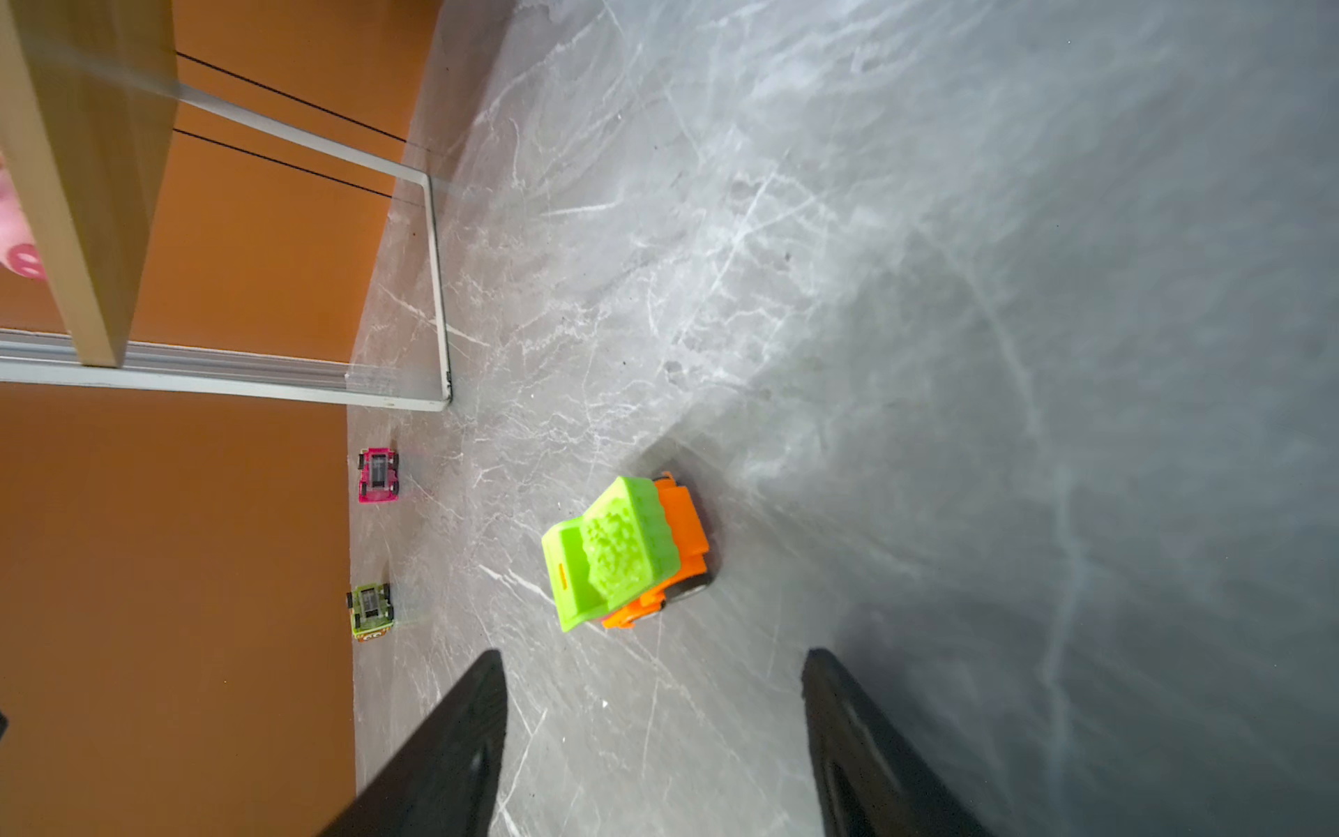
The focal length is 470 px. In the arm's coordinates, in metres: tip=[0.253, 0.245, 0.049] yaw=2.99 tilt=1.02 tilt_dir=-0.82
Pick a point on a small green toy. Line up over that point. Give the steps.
Small green toy: pixel (369, 600)
Spot straight below the gripper: (759, 630)
Gap right in the image ≈ -0.407 m
Gap up in the image ≈ -0.079 m, after correcting for the viewing angle (in raw pixels, the point is above the landing spot)
Image right, in the arm's axes = (cos(yaw), sin(yaw)) = (cos(2.99), sin(2.99)) = (-0.989, 0.151)
Image up, in the arm's axes = (-sin(yaw), cos(yaw)) = (-0.151, -0.989)
Move = gap right × image right + gap up × image up = -0.407 × (-0.989, 0.151) + (-0.079) × (-0.151, -0.989) = (0.414, 0.017) m
Goal = tip + move = (0.253, 0.245) + (0.414, 0.017) = (0.667, 0.262) m
Length of the move = √(0.414² + 0.017²) = 0.414 m
Lined up to begin with (within 0.02 m)? 0.414 ≥ 0.02, so no
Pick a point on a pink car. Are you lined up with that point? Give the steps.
Pink car: pixel (379, 460)
Spot straight below the gripper: (759, 630)
Gap right in the image ≈ -0.402 m
Gap up in the image ≈ 0.034 m
Image right, in the arm's axes = (cos(yaw), sin(yaw)) = (cos(2.99), sin(2.99)) = (-0.989, 0.151)
Image up, in the arm's axes = (-sin(yaw), cos(yaw)) = (-0.151, -0.989)
Move = gap right × image right + gap up × image up = -0.402 × (-0.989, 0.151) + 0.034 × (-0.151, -0.989) = (0.392, -0.094) m
Goal = tip + move = (0.253, 0.245) + (0.392, -0.094) = (0.645, 0.151) m
Length of the move = √(0.392² + (-0.094)²) = 0.403 m
Lined up (within 0.02 m)? 0.403 ≥ 0.02, so no
